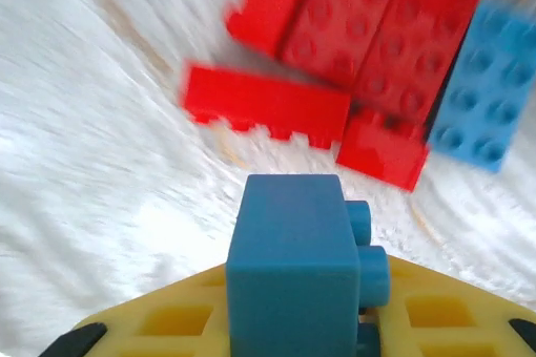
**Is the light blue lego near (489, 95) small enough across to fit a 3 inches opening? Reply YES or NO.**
YES.

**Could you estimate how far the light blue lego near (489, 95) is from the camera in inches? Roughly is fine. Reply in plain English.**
The camera is 6 inches from the light blue lego near (489, 95).

